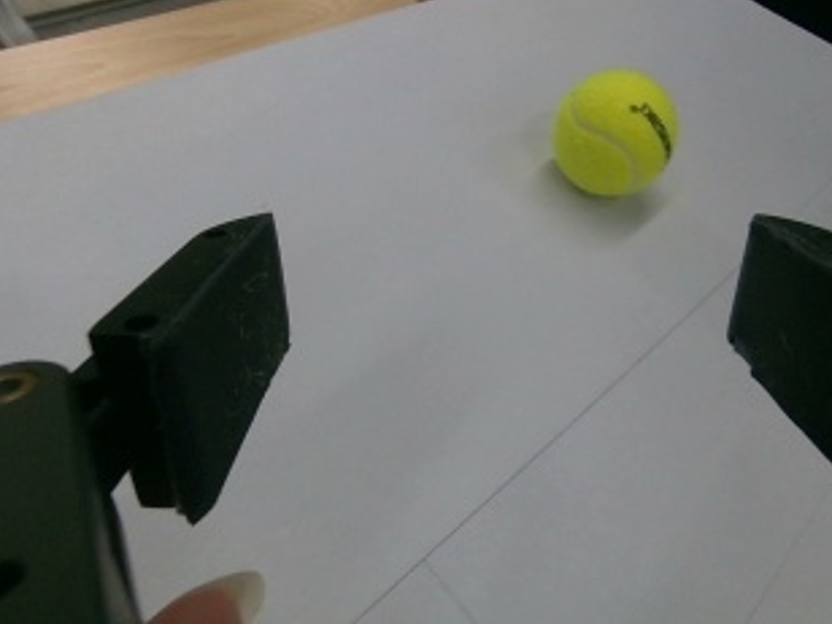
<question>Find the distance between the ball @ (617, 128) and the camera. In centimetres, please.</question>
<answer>29.0</answer>
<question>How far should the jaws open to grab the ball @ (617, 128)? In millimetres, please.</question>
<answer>63</answer>
